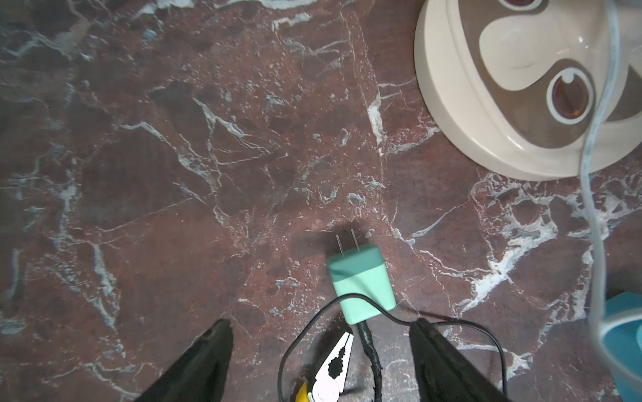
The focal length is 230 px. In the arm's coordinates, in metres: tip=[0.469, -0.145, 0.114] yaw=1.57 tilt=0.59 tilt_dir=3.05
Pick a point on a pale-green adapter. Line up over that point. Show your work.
Pale-green adapter: at (361, 281)
Where the gripper would land: (313, 277)
Offset right in the picture ≈ 0.034 m
Offset up in the picture ≈ 0.002 m
Picture right, in the arm's axes = (cos(yaw), sin(yaw)) = (cos(1.57), sin(1.57)) = (0.001, 1.000)
Picture up, in the arm's axes = (-sin(yaw), cos(yaw)) = (-1.000, 0.001)
Move = offset right · picture right + offset up · picture up = 0.034 · (0.001, 1.000) + 0.002 · (-1.000, 0.001) = (-0.002, 0.034) m
New position = tip + move = (0.469, -0.145) + (-0.002, 0.034) = (0.467, -0.111) m
Length of the move = √((-0.002)² + 0.034²) = 0.034 m
Lined up before the move (within 0.02 m)? 0.034 ≥ 0.02, so no
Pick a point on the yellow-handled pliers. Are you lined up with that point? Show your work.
Yellow-handled pliers: at (333, 372)
Where the gripper would land: (313, 277)
Offset right in the picture ≈ 0.015 m
Offset up in the picture ≈ -0.063 m
Picture right, in the arm's axes = (cos(yaw), sin(yaw)) = (cos(1.57), sin(1.57)) = (0.001, 1.000)
Picture up, in the arm's axes = (-sin(yaw), cos(yaw)) = (-1.000, 0.001)
Move = offset right · picture right + offset up · picture up = 0.015 · (0.001, 1.000) + (-0.063) · (-1.000, 0.001) = (0.063, 0.015) m
New position = tip + move = (0.469, -0.145) + (0.063, 0.015) = (0.532, -0.130) m
Length of the move = √(0.063² + 0.015²) = 0.065 m
Lined up (within 0.02 m)? 0.065 ≥ 0.02, so no
